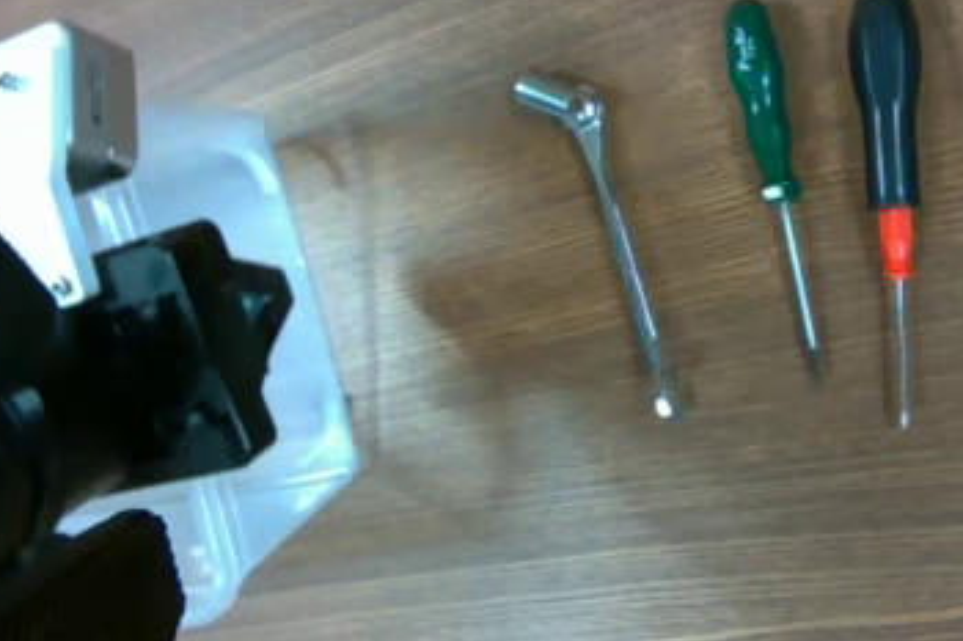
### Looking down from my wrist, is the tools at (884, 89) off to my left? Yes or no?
no

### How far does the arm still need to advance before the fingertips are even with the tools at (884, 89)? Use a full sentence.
Measured along the approach axis, the fingertips are short of the tools at (884, 89) by 215 mm.

